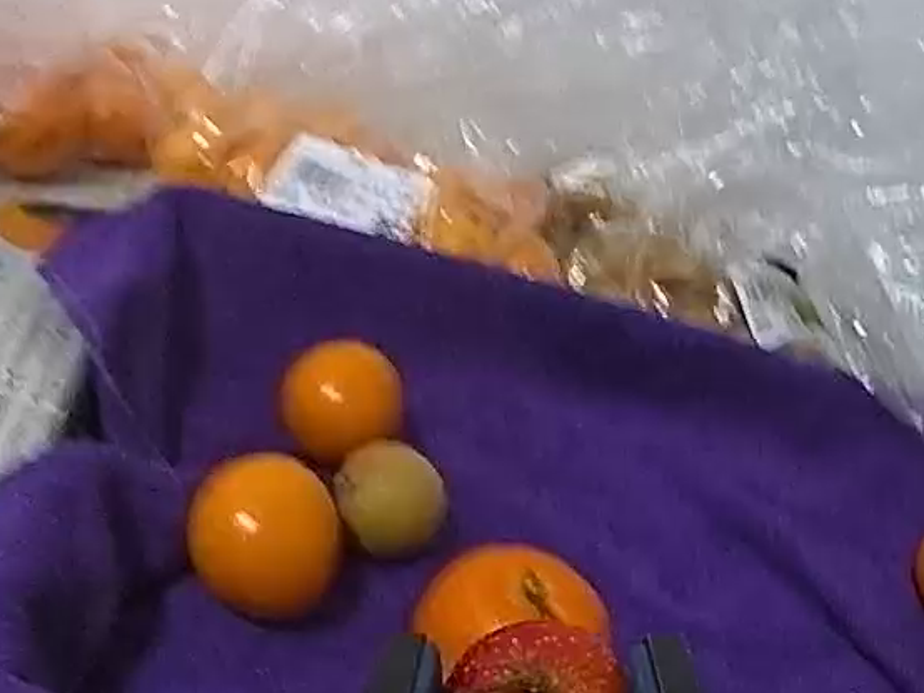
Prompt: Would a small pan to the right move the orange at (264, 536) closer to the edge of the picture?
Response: yes

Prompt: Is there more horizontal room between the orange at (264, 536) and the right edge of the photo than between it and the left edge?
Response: yes

